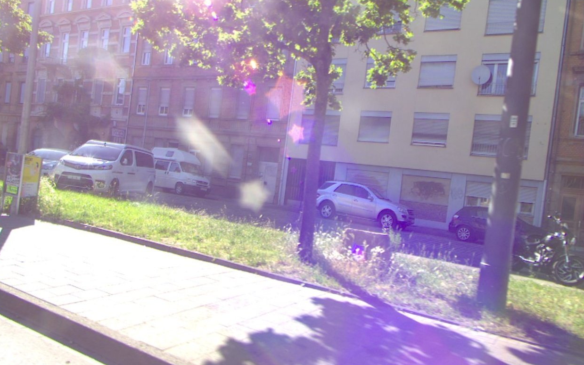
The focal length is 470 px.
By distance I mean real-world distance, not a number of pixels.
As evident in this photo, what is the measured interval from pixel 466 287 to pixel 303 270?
2.49 metres

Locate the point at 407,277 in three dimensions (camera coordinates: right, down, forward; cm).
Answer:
(165, 129, 650)

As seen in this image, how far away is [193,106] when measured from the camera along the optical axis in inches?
1237

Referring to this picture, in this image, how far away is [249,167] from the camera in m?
28.5

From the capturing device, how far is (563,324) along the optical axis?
17.3ft

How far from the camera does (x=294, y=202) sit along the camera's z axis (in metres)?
27.0

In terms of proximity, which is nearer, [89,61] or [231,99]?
[231,99]

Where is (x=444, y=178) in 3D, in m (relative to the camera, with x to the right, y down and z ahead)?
(7.42, -0.18, 22.39)

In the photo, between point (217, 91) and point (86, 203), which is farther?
point (217, 91)

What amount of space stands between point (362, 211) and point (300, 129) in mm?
8202

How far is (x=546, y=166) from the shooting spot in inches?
787

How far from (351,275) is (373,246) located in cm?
78

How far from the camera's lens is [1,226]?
856 cm

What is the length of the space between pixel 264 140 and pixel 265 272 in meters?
21.8

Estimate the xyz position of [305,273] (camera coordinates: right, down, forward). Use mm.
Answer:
(200, 1252, 6629)

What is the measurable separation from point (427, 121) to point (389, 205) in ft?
18.9

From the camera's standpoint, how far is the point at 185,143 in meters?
31.5

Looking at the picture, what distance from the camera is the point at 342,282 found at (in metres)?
6.34

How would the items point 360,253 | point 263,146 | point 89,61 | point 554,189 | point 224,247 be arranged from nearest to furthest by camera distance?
1. point 360,253
2. point 224,247
3. point 554,189
4. point 263,146
5. point 89,61

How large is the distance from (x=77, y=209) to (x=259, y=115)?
1885cm

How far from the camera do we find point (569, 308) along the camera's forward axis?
6114 mm

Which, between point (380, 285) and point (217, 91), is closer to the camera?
point (380, 285)

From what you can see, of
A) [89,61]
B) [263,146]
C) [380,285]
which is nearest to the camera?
[380,285]
